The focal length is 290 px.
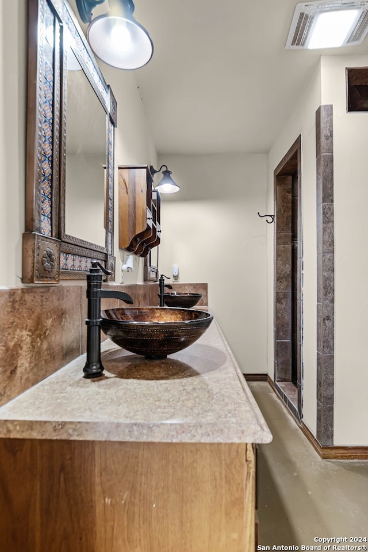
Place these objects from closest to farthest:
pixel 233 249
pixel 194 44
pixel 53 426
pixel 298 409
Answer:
pixel 53 426 → pixel 194 44 → pixel 298 409 → pixel 233 249

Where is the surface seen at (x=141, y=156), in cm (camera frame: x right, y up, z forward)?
(-35, 100, 239)

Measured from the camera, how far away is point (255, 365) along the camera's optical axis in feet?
11.2

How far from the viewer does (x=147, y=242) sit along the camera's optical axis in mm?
2205

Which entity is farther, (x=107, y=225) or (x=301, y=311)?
(x=301, y=311)

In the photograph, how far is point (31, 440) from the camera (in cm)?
58

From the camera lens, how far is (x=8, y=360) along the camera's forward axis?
0.62m

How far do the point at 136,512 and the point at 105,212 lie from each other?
45.2 inches

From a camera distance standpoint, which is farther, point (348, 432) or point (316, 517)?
point (348, 432)

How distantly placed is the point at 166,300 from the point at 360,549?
1.77 m

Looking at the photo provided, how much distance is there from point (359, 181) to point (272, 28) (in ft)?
3.59

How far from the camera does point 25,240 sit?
694 millimetres

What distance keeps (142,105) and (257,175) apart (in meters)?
1.65

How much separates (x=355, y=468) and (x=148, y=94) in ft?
10.2

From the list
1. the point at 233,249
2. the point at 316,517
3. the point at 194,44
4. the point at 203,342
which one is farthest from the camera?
the point at 233,249

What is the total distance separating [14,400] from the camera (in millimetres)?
625

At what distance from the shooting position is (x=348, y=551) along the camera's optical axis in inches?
51.0

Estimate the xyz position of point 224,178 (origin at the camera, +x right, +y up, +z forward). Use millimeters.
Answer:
(496, 1189, 3488)

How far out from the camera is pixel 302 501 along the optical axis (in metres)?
1.57

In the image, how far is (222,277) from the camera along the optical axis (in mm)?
3457

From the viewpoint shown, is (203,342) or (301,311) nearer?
(203,342)

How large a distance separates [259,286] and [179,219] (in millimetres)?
1275

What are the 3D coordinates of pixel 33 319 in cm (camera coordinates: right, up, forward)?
(-37, -11, 71)
